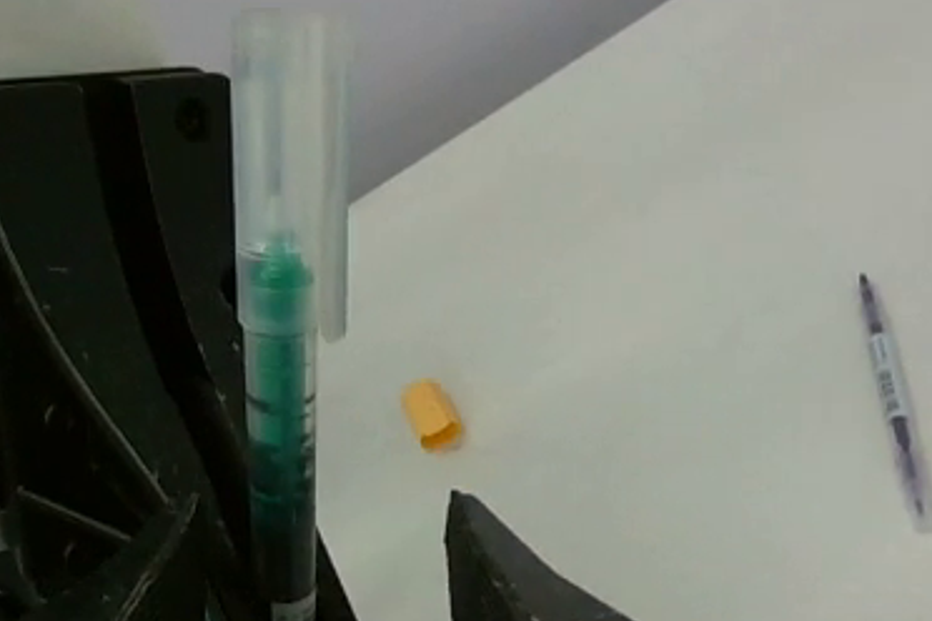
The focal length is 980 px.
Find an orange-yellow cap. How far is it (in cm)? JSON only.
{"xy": [432, 416], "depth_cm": 50.7}
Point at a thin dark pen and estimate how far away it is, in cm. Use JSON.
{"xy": [893, 401], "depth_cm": 41.0}
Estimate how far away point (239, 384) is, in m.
0.17
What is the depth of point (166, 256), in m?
0.17
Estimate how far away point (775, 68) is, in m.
0.60
